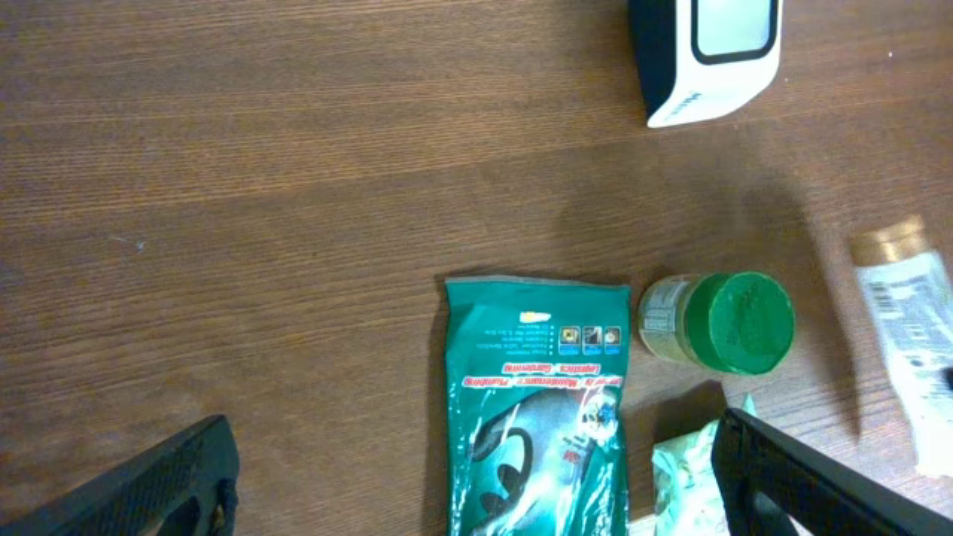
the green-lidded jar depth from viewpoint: 0.300 metres.
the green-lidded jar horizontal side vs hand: Right.
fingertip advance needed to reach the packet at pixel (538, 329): 0.216 metres.
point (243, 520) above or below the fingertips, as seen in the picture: Below.
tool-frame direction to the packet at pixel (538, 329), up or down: Down.
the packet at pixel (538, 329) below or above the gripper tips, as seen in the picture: Above.
